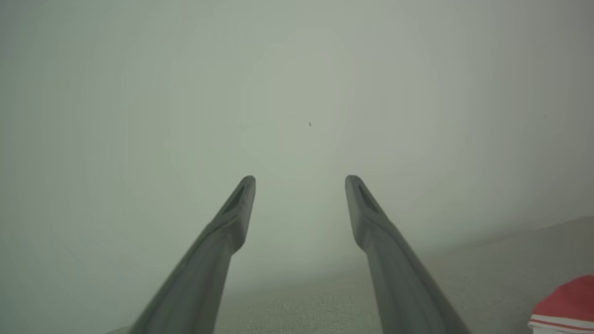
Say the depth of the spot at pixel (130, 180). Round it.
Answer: Looks like 40 centimetres.
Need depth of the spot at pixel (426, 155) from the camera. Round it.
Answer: Its depth is about 47 centimetres.
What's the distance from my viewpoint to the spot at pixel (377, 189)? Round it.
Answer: Approximately 47 centimetres.
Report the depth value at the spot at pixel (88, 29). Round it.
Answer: 34 centimetres.
